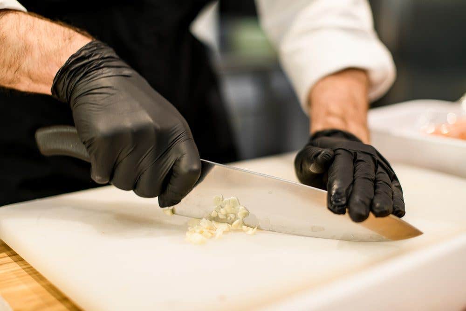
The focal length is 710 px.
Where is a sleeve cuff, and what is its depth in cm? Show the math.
Location: (335, 59)
Edge pixels: (280, 57), (392, 61)
Size in pixels = sqrt((392 - 280)^2 + (61 - 57)^2) = 112 px
True size ≈ 14.0 cm
Depth = focal length * true size / size in pixels = 710 * 14.0 / 112 = 88.8 cm
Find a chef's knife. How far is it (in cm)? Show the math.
Location: (256, 198)
Edge pixels: (35, 136), (418, 234)
Size in pixels = sqrt((418 - 35)^2 + (234 - 136)^2) = 395 px
True size ≈ 35.1 cm
Depth = focal length * true size / size in pixels = 710 * 35.1 / 395 = 63.1 cm
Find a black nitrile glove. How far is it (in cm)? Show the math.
Location: (127, 126)
Edge pixels: (71, 56), (183, 196)
Size in pixels = sqrt((183 - 71)^2 + (196 - 56)^2) = 179 px
True size ≈ 15.5 cm
Depth = focal length * true size / size in pixels = 710 * 15.5 / 179 = 61.5 cm
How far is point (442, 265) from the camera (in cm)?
57.6
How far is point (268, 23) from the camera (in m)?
0.984
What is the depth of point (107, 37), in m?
0.870
